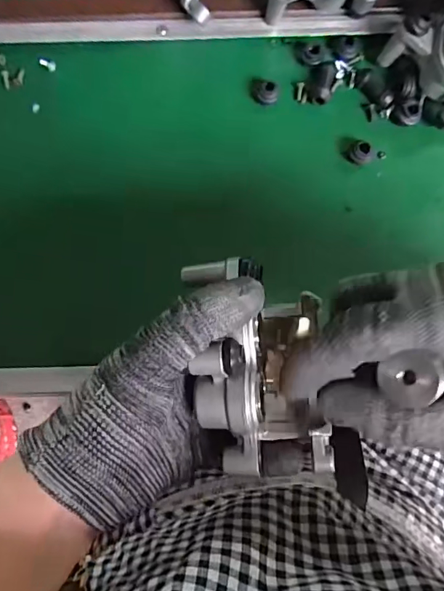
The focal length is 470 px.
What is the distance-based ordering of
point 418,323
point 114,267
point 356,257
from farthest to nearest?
1. point 114,267
2. point 356,257
3. point 418,323

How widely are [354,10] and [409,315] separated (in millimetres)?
291

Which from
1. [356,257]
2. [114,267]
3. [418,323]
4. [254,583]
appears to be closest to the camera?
[418,323]

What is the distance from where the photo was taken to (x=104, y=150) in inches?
15.23

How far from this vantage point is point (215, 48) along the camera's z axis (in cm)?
37.5

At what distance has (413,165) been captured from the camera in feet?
1.196

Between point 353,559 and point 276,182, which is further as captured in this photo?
point 276,182

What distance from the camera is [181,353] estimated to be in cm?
19.5

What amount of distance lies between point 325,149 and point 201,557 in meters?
0.291

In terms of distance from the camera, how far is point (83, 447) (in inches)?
7.26

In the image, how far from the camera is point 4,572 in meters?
0.197

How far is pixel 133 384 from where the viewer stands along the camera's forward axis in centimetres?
18.7

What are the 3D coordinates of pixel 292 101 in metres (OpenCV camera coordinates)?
(0.054, -0.150, 0.371)

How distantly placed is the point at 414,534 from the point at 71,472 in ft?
0.838

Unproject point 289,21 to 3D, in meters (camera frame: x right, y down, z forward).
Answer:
(0.053, -0.215, 0.377)

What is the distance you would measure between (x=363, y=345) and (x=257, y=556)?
0.410 feet

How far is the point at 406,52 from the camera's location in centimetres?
35.8

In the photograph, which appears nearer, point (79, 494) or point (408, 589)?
point (79, 494)

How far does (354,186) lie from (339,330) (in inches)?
7.87

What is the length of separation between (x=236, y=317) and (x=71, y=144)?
0.257m

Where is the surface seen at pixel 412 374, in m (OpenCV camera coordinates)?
(0.075, 0.031, 0.186)

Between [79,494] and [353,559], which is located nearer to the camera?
[79,494]

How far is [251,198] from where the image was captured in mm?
385
